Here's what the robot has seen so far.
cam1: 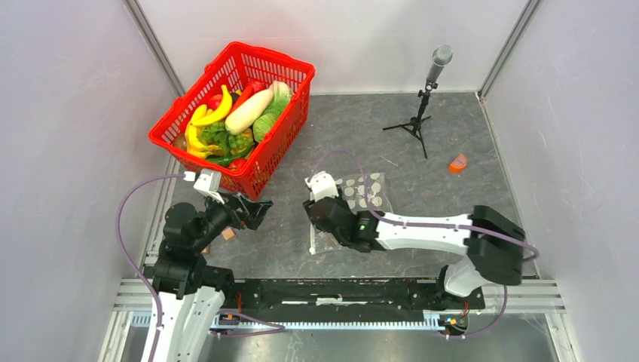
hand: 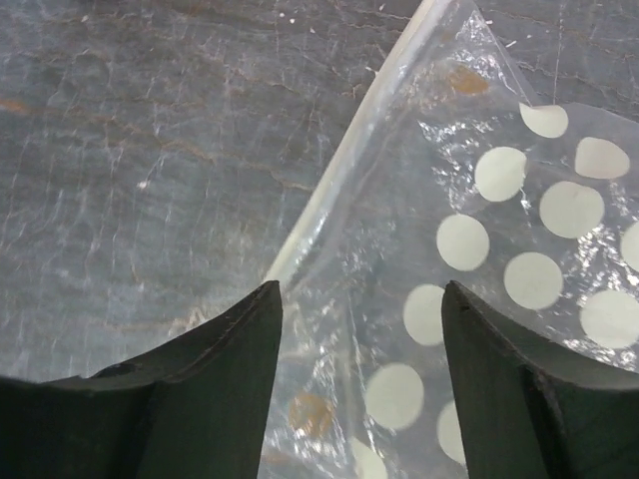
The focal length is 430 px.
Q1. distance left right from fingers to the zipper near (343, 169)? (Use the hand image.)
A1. left by 1.0 cm

